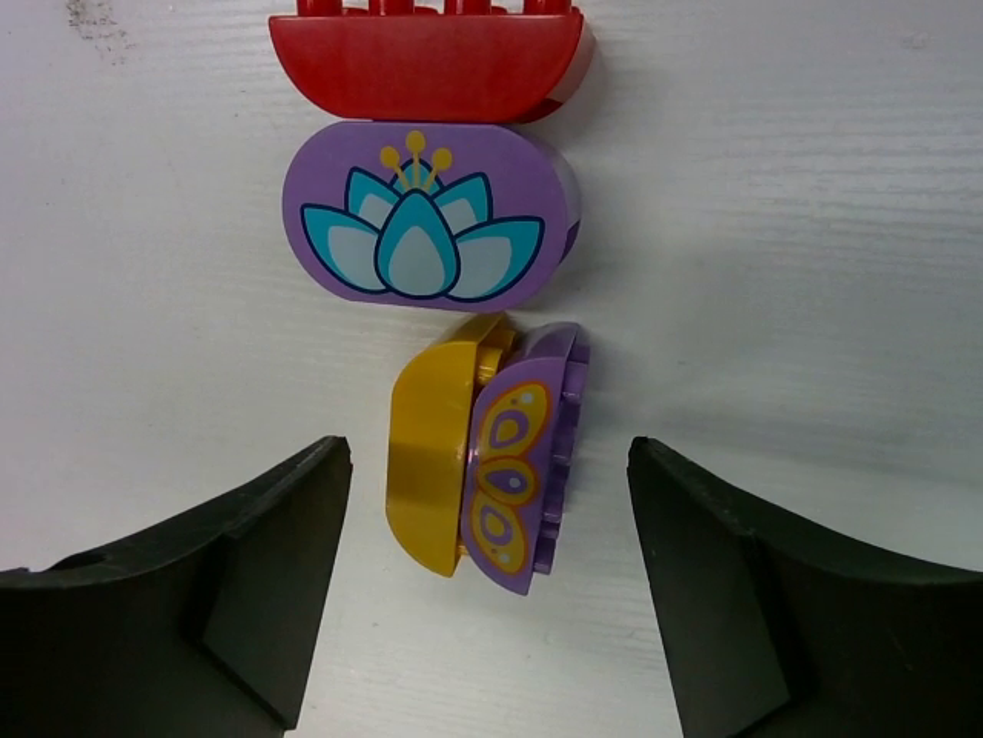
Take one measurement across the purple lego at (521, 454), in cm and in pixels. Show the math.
True span ≈ 2.4 cm
Edges: (468, 445), (569, 463)
Span in pixels = √((569 − 468)² + (463 − 445)²) = 103 px
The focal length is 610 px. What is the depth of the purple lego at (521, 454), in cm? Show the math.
Depth = focal length × true span / span in pixels = 610 × 2.4 / 103 = 14.2 cm
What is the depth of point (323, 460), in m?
0.131
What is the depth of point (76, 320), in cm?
19.4
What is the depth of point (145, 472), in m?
0.207
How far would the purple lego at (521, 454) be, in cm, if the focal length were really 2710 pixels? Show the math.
Depth = focal length × true span / span in pixels = 2710 × 2.4 / 103 = 63.1 cm
